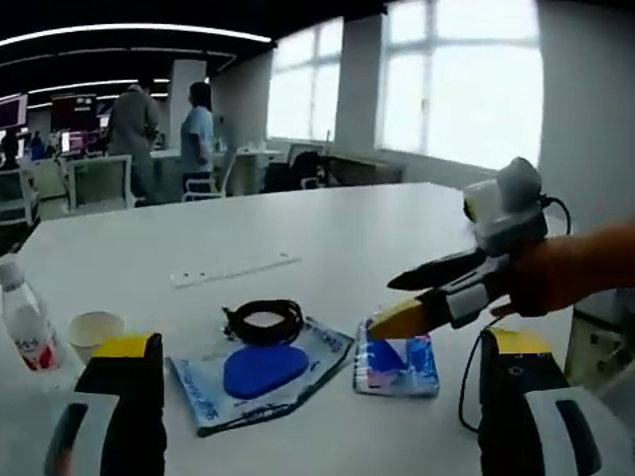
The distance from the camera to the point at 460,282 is 212 millimeters.
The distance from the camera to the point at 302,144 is 3128 millimeters.
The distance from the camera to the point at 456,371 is 323 millimeters.
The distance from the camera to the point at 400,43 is 2426 millimeters.
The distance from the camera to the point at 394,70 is 2584 millimeters.
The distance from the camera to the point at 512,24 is 1484 millimeters.
